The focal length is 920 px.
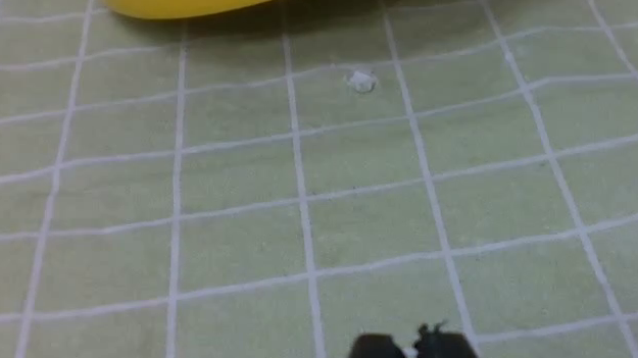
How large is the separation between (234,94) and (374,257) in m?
0.119

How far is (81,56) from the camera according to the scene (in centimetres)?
43.9

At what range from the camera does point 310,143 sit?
14.62 inches

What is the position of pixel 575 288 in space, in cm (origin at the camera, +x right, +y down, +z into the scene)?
(8.4, 3.6, 29.8)

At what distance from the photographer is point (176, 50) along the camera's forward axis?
17.10 inches

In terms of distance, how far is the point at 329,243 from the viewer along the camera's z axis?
329 mm

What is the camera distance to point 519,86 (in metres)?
0.379

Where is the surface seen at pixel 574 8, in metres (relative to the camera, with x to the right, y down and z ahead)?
(0.118, -0.079, 0.418)

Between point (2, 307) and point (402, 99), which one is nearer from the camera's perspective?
point (2, 307)

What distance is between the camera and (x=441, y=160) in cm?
35.3

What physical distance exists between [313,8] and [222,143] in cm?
10.3

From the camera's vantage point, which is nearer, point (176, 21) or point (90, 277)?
point (90, 277)

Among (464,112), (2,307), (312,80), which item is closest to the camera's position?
(2,307)

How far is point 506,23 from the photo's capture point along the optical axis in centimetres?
41.5

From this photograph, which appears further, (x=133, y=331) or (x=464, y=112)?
(x=464, y=112)

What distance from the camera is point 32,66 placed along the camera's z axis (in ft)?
1.437

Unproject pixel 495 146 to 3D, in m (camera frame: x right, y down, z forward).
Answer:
(0.069, -0.013, 0.354)

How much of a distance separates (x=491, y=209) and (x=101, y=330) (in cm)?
14.1

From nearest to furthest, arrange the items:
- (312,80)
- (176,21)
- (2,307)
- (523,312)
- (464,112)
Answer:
(523,312), (2,307), (464,112), (312,80), (176,21)

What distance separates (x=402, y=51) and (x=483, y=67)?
3.9cm

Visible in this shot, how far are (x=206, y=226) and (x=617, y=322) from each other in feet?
0.491

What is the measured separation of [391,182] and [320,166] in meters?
0.030

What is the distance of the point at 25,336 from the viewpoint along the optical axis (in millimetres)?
316
